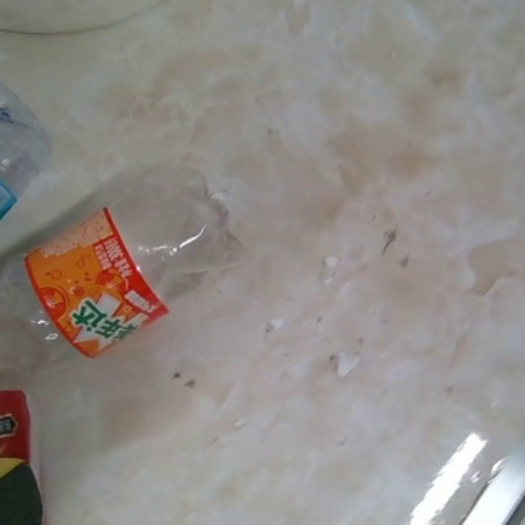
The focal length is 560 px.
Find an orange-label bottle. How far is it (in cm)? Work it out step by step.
Pixel: (96, 297)
Endpoints: (61, 235), (123, 337)
Size in the image = sqrt((123 - 61)^2 + (337 - 235)^2) = 119 px
Real size ≈ 5.2 cm
Distance = focal length * real size / size in the image = 560 * 5.2 / 119 = 24.5 cm
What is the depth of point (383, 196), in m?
0.333
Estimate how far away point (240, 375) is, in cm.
28.8
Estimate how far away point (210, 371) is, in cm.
28.6
